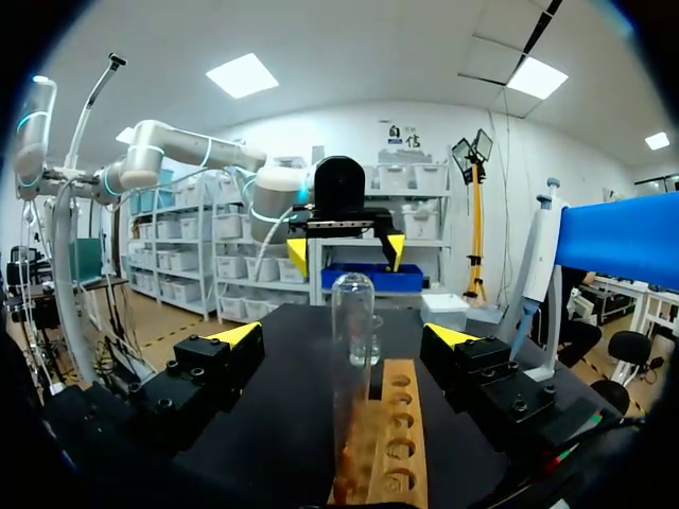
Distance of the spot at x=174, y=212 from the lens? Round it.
~9 feet
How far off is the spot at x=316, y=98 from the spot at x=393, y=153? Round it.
~4 feet
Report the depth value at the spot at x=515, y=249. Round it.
~7 feet
